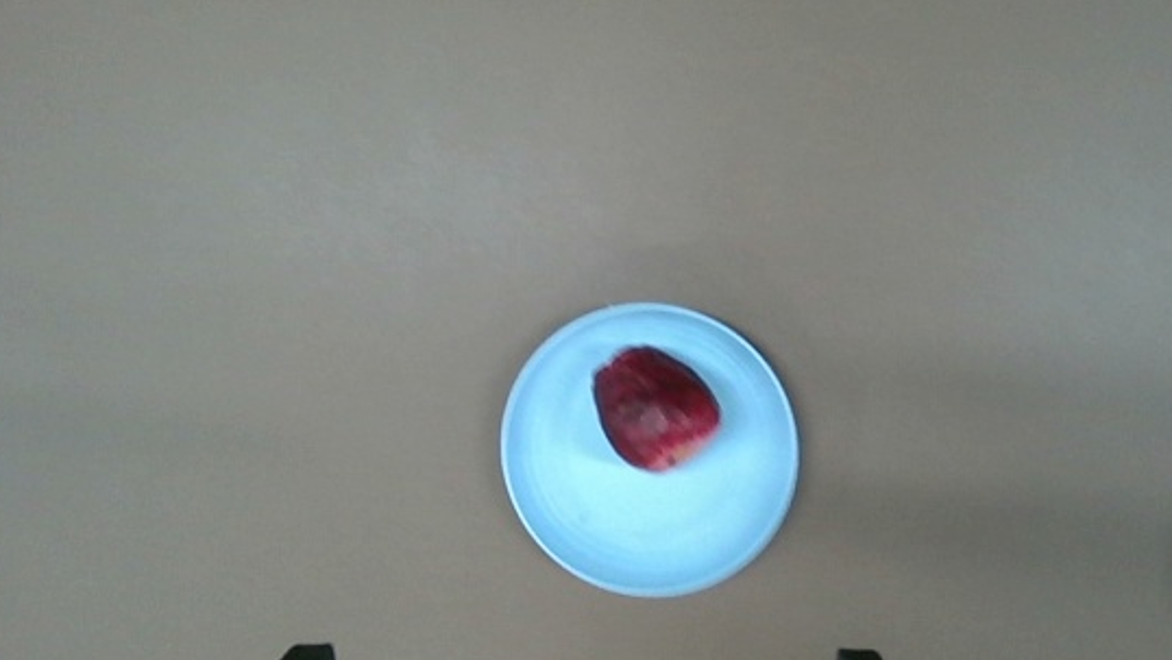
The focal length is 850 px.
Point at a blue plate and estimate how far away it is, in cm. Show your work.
Position in the image: (639, 532)
Edge pixels: (502, 449), (798, 449)
Span in the image = 798 - 502 = 296 px
True span ~ 20.1 cm
Depth = focal length * true span / span in the image = 850 * 20.1 / 296 = 57.7 cm
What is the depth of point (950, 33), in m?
0.543
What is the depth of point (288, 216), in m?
0.594
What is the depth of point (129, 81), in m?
0.591
